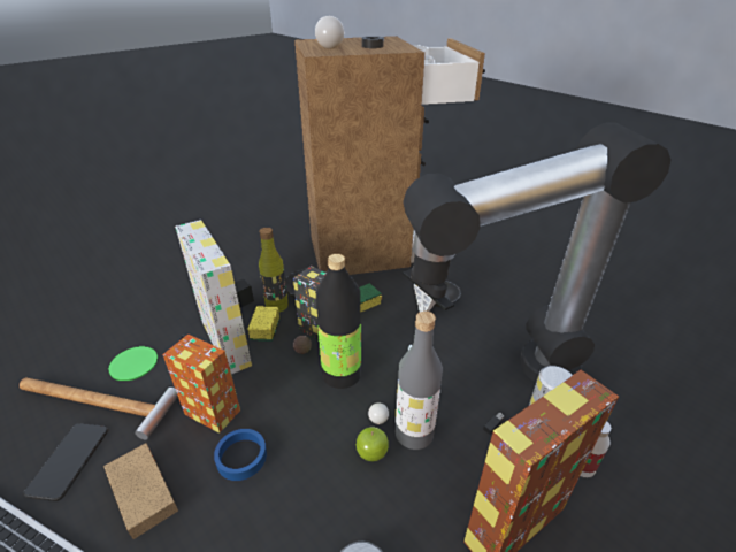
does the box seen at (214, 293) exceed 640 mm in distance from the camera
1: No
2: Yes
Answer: 2
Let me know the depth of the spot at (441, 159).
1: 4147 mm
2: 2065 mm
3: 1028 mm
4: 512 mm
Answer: 2
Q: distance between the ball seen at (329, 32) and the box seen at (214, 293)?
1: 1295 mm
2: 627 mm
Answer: 2
